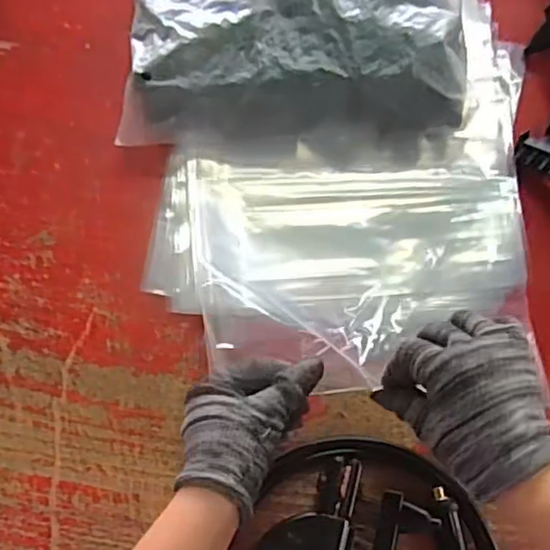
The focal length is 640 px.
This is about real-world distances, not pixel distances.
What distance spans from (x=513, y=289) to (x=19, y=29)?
1.579 feet

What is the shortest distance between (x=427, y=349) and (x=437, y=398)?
3.2 centimetres

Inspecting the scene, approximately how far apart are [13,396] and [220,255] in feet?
0.637

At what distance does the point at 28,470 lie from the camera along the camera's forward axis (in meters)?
0.459

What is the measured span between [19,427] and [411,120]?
397 mm

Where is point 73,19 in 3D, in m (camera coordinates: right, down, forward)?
(-0.180, -0.215, 0.632)

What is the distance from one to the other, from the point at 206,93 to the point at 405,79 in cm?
15.5

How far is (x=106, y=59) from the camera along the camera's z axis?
0.616 metres

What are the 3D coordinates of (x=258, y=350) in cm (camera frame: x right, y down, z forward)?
(-1.2, 6.0, 46.3)

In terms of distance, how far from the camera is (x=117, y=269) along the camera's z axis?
20.82 inches

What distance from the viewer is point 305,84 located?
1.788 feet

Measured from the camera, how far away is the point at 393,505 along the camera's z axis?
1.402 ft

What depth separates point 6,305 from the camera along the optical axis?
0.515m

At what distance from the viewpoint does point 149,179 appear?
1.843 feet

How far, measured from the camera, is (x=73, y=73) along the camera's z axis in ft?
1.996

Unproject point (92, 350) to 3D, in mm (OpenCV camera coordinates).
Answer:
(-144, 64, 500)

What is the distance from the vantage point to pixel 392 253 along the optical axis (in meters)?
0.531

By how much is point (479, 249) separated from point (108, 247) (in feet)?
0.983
